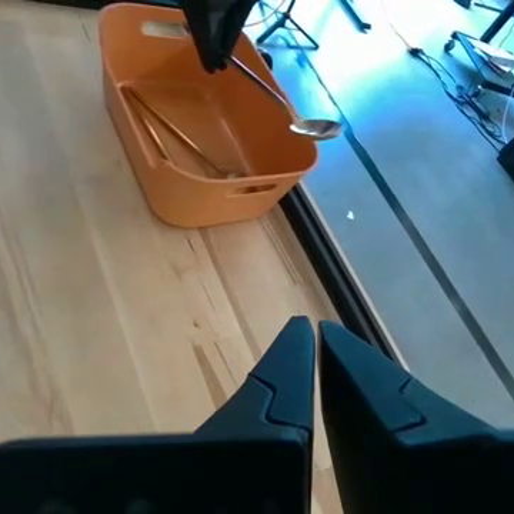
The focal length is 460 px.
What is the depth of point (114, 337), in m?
0.321
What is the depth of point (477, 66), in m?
3.140
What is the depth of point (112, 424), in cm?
29.0
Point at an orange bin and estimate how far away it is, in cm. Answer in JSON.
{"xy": [220, 109], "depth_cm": 49.2}
